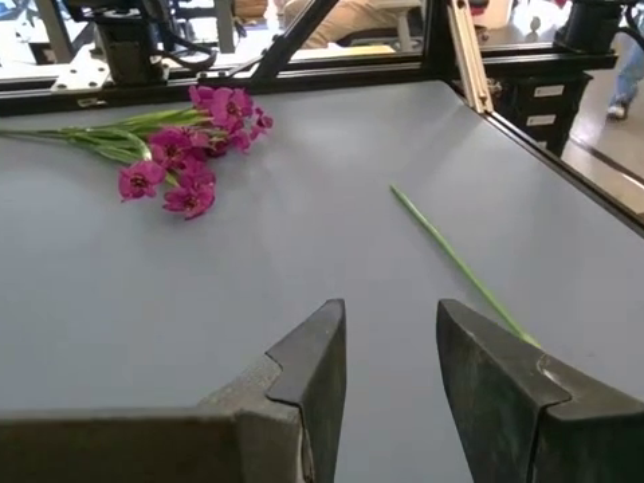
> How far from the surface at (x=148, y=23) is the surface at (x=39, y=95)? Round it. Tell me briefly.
Just about 5 in.
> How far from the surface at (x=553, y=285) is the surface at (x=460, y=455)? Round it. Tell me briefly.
Just about 5 in.
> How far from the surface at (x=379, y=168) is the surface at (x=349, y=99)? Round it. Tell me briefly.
Just about 7 in.
